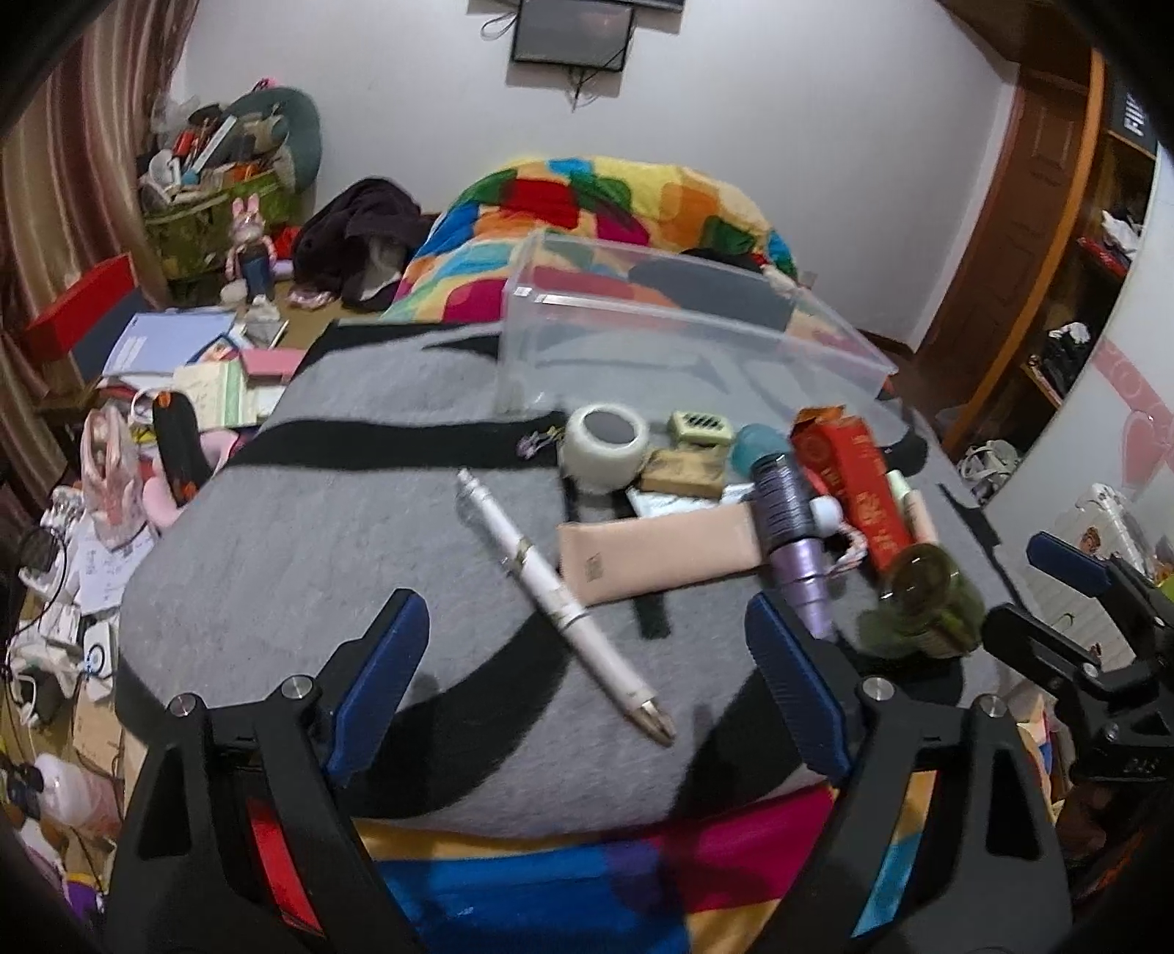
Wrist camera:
**So how far is the white pen at (x=536, y=574) from the grey blanket at (x=336, y=508)?**
Approximately 97 mm

**Does the tape roll at (x=605, y=445) measure less than 24 mm from side to side?**
Nope

**What's the camera depth reading for the grey blanket at (x=336, y=508)?**
Approximately 180 mm

